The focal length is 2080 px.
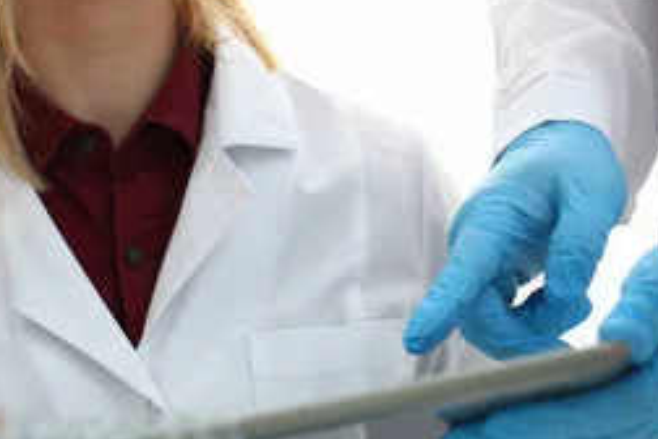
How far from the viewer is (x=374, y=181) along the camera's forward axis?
204 centimetres

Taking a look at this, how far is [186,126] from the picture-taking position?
2009mm

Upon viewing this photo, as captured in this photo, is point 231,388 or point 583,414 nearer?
point 583,414

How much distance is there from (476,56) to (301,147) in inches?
53.9

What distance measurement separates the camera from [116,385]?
72.3 inches

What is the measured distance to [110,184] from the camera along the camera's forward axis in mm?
1992

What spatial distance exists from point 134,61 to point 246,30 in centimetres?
18

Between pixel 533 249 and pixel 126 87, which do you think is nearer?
pixel 533 249

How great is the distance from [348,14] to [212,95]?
4.49ft

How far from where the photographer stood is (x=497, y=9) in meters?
1.95

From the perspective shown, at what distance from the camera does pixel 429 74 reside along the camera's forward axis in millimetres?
3364

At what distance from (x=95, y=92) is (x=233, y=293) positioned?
25 centimetres

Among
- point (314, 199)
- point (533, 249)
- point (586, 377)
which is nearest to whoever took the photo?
point (586, 377)

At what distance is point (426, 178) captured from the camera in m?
2.07

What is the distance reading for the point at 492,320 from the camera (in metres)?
1.67

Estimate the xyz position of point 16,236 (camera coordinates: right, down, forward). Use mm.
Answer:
(-278, 15, 1881)

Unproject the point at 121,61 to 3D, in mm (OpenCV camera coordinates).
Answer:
(-201, -153, 2022)

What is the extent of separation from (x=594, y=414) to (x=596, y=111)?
48 cm

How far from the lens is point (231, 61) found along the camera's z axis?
6.77 feet

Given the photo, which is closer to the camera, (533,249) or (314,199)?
(533,249)

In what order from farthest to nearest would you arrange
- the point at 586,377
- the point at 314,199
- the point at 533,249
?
the point at 314,199 > the point at 533,249 > the point at 586,377

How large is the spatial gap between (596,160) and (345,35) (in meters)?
1.71

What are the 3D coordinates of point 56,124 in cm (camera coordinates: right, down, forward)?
(-26, -9, 198)
